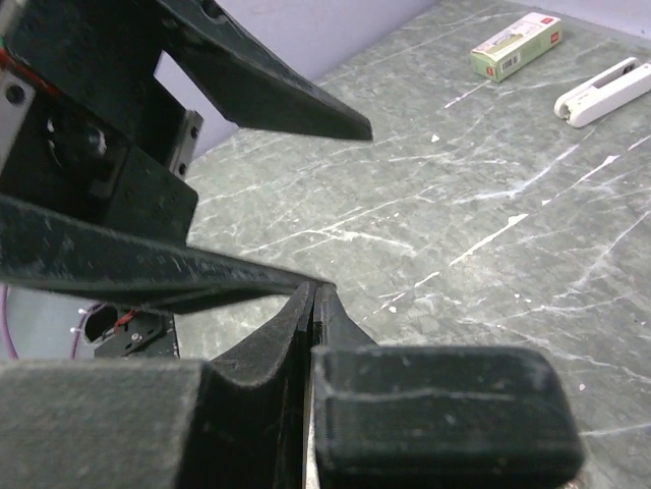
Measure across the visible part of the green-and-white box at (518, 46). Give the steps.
True size ~ 5.9 cm
Endpoints: (506, 28), (528, 62)
Size in the image = sqrt((528 - 506)**2 + (62 - 28)**2) = 40 px
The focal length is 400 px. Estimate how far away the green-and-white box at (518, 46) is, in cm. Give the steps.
Distance = focal length * true size / size in the image = 400 * 5.9 / 40 = 59.0 cm
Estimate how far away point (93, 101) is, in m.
0.14
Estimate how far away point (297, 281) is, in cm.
15.8
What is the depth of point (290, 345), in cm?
8.5
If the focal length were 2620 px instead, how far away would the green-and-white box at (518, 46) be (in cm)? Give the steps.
Distance = focal length * true size / size in the image = 2620 * 5.9 / 40 = 386.5 cm
